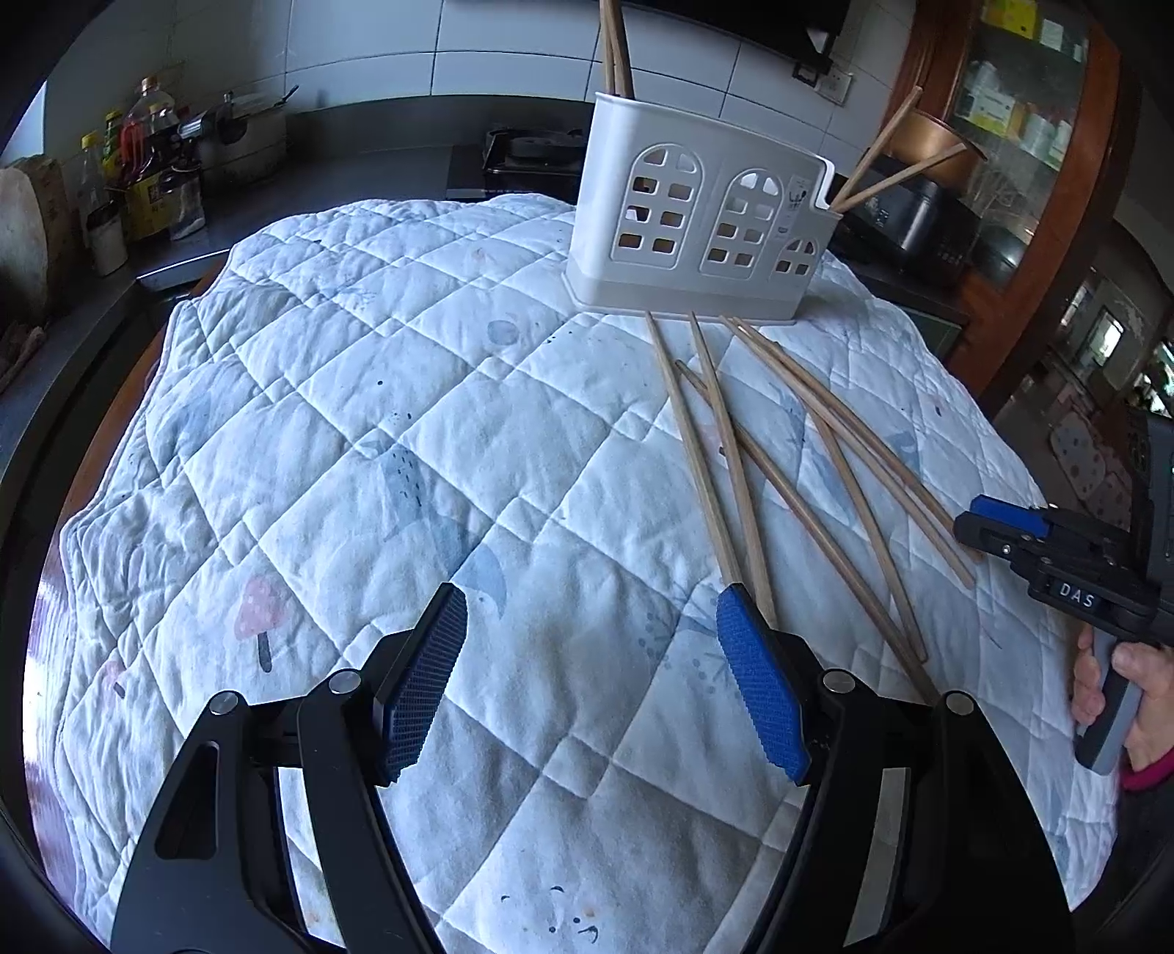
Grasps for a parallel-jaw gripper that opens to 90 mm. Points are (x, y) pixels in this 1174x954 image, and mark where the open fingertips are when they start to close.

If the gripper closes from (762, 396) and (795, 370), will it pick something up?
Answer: Yes

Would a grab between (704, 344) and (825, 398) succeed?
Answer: No

